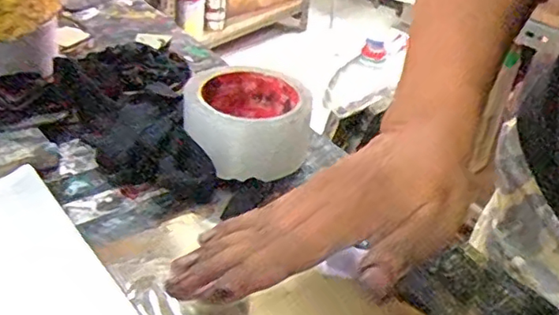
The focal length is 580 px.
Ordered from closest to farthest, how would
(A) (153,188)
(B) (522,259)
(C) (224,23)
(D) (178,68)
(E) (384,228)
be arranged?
(E) (384,228)
(A) (153,188)
(B) (522,259)
(D) (178,68)
(C) (224,23)

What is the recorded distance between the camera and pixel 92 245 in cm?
37.3

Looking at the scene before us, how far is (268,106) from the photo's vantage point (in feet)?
1.599

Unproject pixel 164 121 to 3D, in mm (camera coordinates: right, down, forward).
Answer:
(-92, -28, 463)

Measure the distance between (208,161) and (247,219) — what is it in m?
0.109

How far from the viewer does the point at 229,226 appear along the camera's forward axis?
13.25 inches

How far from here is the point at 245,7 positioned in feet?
8.064

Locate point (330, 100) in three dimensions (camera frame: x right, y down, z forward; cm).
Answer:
(14.5, -16.2, 164.4)

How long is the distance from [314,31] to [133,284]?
2623mm

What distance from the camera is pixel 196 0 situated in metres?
2.175

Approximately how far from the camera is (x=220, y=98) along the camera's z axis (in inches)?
19.38

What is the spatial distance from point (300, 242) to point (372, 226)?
0.038m

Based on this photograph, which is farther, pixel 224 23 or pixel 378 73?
pixel 224 23

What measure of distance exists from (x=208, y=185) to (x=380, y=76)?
126.3 centimetres

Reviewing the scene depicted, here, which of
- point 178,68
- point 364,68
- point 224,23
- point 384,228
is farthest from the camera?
point 224,23

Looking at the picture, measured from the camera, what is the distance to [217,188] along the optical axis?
0.422 meters

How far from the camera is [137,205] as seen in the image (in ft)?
1.328

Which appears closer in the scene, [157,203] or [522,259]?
[157,203]

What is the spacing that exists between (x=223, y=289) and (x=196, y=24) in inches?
78.25

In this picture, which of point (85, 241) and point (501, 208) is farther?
point (501, 208)

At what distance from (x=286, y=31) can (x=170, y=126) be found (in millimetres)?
2317

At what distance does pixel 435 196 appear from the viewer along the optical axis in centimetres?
30.3

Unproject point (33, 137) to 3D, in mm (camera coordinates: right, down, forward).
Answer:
(-182, -15, 432)
